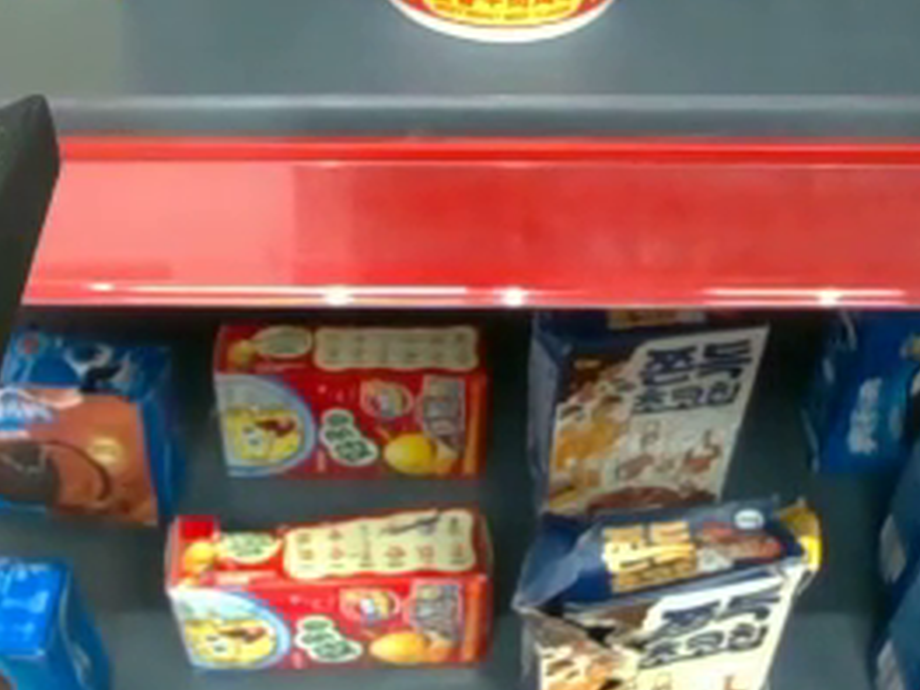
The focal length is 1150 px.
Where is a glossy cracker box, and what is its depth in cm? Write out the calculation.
Pixel: (351, 401)
Endpoints: (217, 398), (483, 404)
Size in pixels = sqrt((483 - 217)^2 + (404 - 398)^2) = 266 px
Real size: about 14.7 cm
Depth = focal length * real size / size in pixels = 1150 * 14.7 / 266 = 63.6 cm
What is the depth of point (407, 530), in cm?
54.4
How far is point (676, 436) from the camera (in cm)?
59.8
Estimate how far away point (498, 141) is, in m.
0.27
